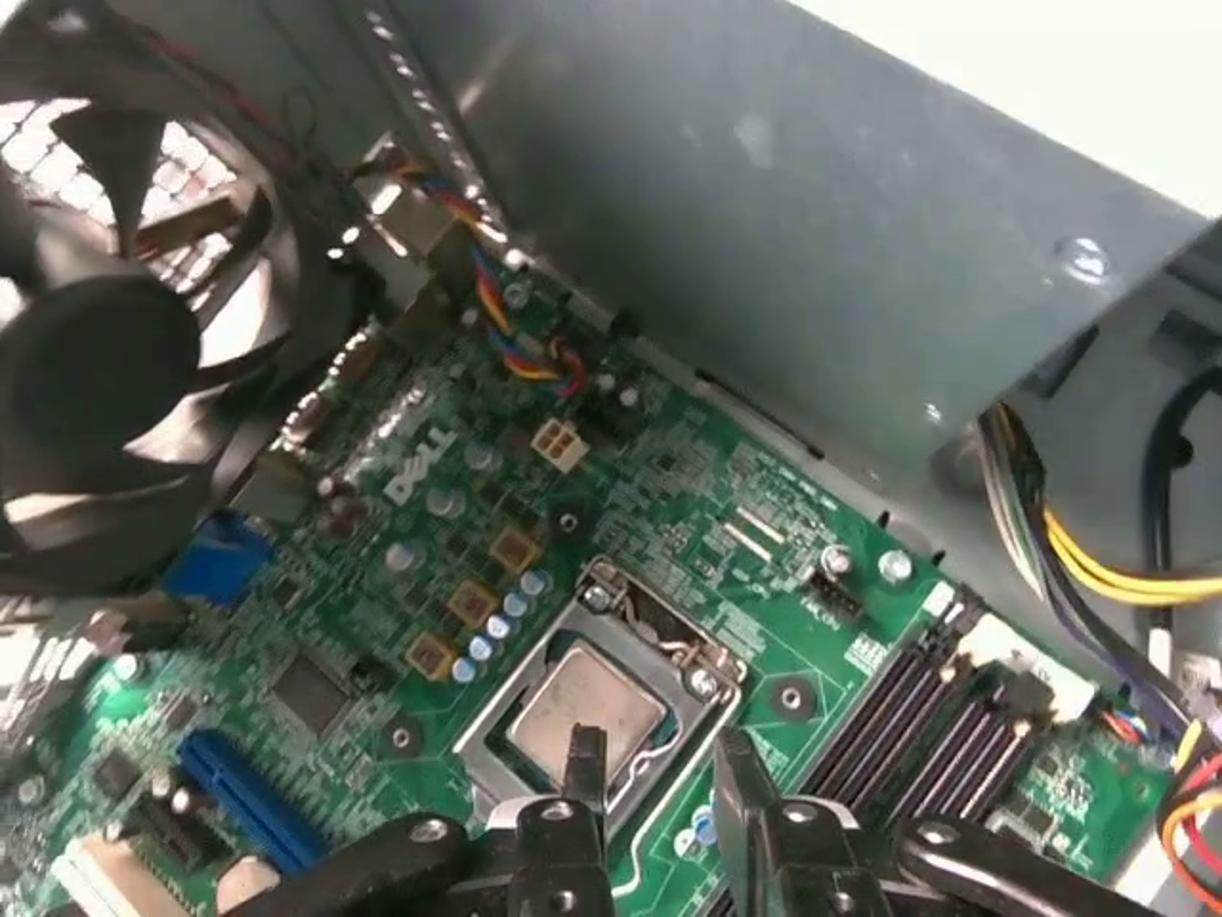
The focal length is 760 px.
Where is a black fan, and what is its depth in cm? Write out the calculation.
Pixel: (121, 430)
Opposite edges: (21, 306), (354, 306)
Span in pixels = 354 - 21 = 333 px
Real span: about 6.5 cm
Distance = focal length * real span / span in pixels = 760 * 6.5 / 333 = 14.8 cm
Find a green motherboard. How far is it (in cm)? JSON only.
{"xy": [371, 593], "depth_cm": 21.7}
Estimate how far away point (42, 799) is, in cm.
21.9
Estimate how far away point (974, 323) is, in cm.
10.2
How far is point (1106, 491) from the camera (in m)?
0.203
